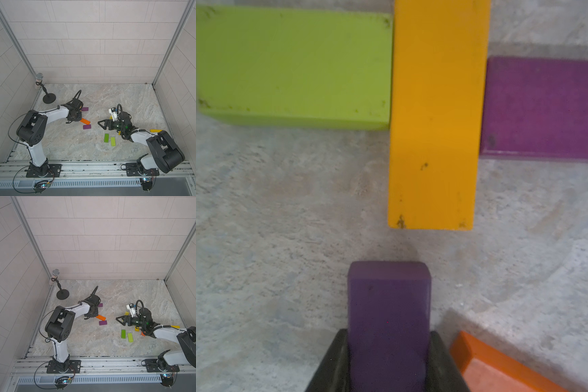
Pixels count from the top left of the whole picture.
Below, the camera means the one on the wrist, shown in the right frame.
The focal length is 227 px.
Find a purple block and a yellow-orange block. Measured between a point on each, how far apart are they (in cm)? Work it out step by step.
Purple block: pixel (388, 304), depth ≈ 7.7 cm
Yellow-orange block: pixel (433, 113), depth ≈ 7.1 cm
Offset in the image plane ≈ 6.0 cm
Depth offset = 7.7 − 7.1 = 0.6 cm
Total distance = √(offset in the image plane² + depth offset²) = √(6.0² + 0.6²) = 6.0 cm
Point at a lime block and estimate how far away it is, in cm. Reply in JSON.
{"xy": [294, 65], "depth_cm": 6.9}
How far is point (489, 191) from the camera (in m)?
0.088
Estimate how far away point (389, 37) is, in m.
0.068
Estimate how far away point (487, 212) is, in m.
0.089
